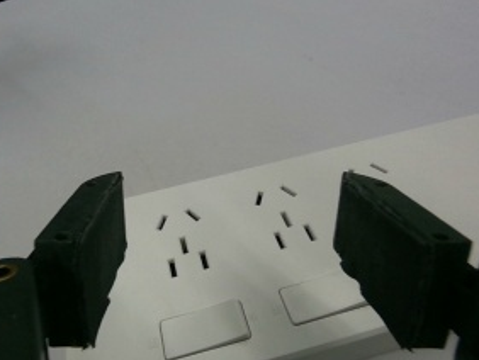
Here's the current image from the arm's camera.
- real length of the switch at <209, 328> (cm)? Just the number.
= 2.8
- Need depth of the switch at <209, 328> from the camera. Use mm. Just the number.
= 125
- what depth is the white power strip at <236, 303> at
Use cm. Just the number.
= 13.0
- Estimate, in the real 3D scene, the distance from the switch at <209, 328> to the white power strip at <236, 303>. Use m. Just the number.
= 0.013
